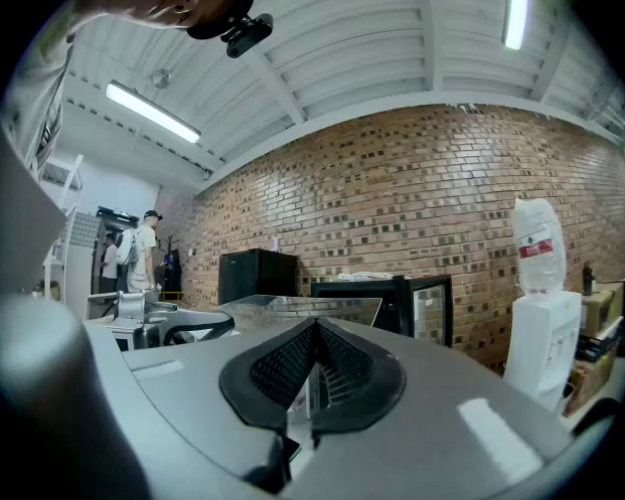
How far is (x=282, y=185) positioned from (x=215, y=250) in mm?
1127

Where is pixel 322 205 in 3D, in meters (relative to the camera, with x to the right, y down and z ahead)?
(0.075, -0.330, 1.101)

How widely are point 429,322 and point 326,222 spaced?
2.762 ft

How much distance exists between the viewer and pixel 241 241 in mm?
1457

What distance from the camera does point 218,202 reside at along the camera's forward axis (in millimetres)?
1825

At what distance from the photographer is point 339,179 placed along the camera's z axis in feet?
3.515

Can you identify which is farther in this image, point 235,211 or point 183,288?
point 183,288

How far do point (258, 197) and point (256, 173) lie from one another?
35.4 centimetres

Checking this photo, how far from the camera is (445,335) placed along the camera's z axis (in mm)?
509

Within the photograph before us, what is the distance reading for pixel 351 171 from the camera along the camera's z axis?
3.402 ft

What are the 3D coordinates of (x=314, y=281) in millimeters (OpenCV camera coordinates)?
(14, 217, 1040)

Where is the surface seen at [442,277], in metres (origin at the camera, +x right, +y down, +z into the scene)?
(0.544, 0.119, 0.518)

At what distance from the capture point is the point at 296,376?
0.273ft

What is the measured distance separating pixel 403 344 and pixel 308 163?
1425 millimetres

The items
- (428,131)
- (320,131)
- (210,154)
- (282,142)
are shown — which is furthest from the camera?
(210,154)

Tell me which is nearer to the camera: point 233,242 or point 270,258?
point 270,258

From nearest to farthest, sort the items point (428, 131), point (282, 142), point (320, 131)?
point (428, 131) → point (320, 131) → point (282, 142)

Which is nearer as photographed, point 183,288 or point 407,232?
point 407,232

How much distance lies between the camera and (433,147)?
77.9 cm

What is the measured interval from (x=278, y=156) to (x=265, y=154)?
25.2 centimetres

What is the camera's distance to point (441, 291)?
0.550 meters

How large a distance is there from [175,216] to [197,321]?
4.093 m

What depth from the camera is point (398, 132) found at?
90.7 cm
